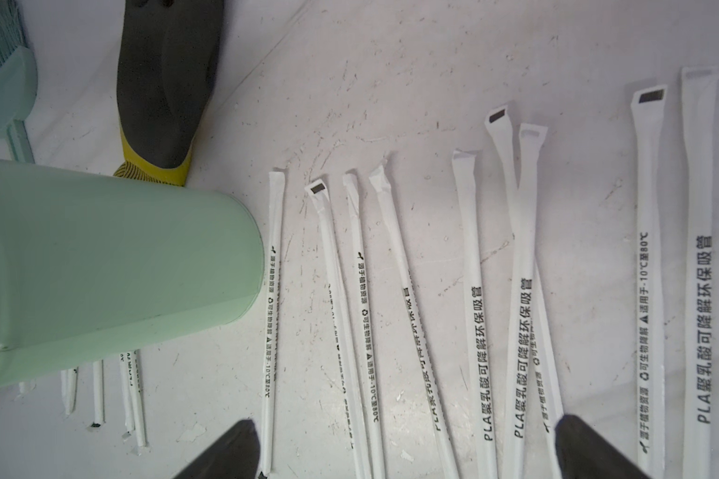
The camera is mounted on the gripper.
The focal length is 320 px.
Which way, and how far, should the hand shift sideways to be centered on the mint-green cup?
A: right: 15cm B: left: 15cm
Answer:
B
In the wrist-mounted camera's frame, is an up or a down shift needed to point at the mint-green cup?
A: up B: down
Answer:
A
Along the approach direction, how far must the gripper still advance to reach the mint-green cup?
A: 2cm B: 4cm C: 7cm D: 12cm
Answer:
C
